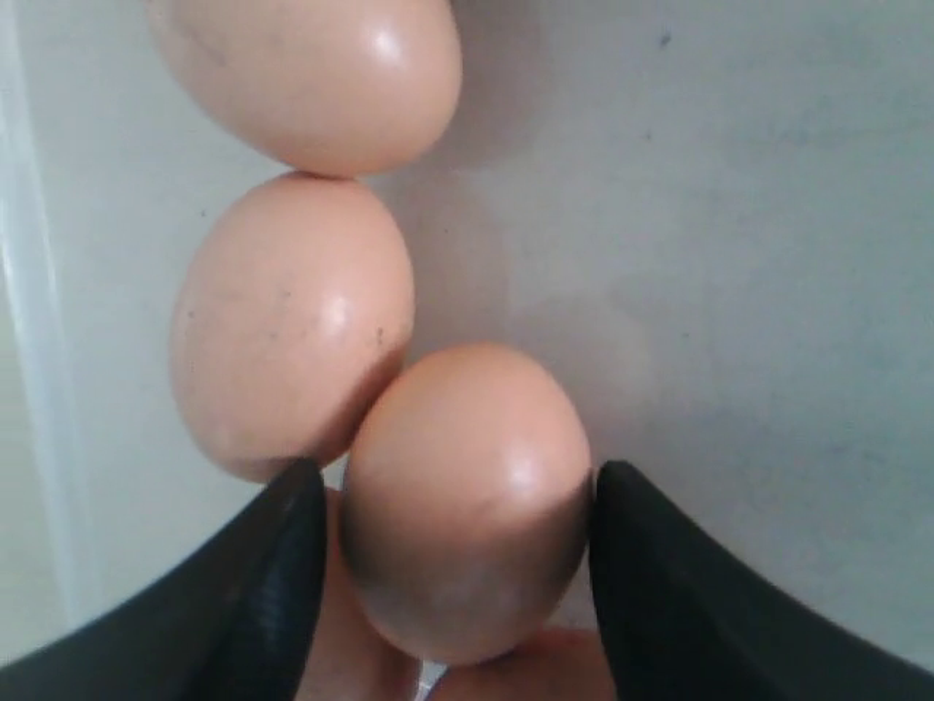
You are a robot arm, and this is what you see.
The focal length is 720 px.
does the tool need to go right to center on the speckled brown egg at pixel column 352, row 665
nope
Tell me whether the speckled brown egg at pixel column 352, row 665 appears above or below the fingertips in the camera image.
below
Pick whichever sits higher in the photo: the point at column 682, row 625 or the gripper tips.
the gripper tips
